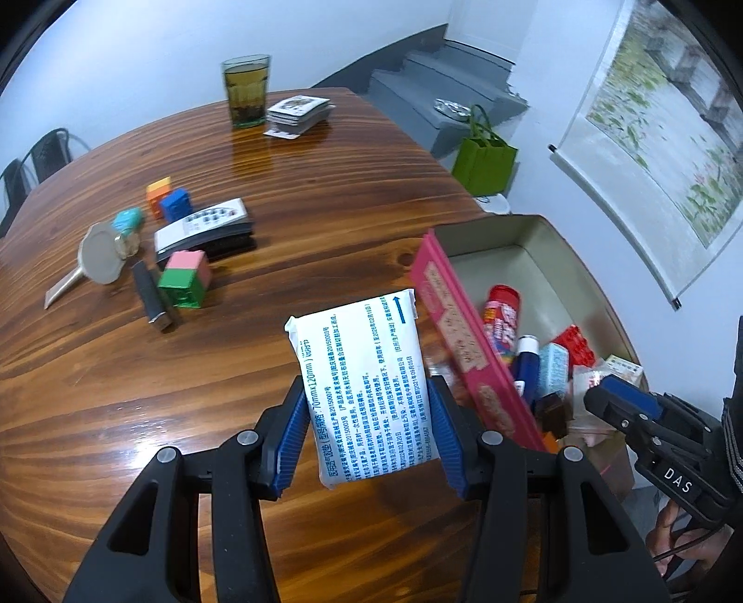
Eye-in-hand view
Give me the width of the white packet at (357, 352), please. Report lengths in m.
0.047m or so.
For the remote at (228, 212) and the white packet at (357, 352), whose distance to the camera is larger?
Probably the remote.
